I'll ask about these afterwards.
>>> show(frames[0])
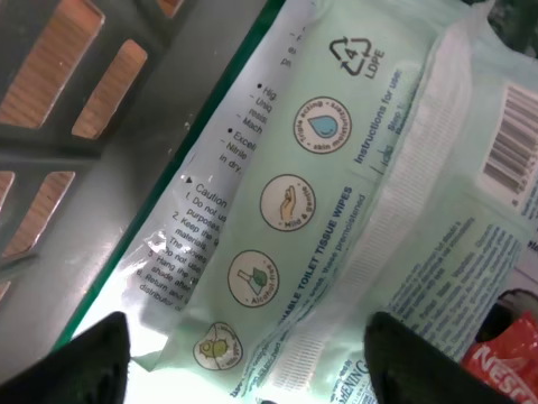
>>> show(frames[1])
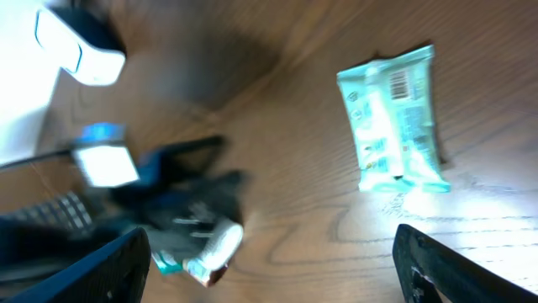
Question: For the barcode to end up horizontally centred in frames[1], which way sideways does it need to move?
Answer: left

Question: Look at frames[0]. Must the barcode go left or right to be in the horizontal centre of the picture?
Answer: left

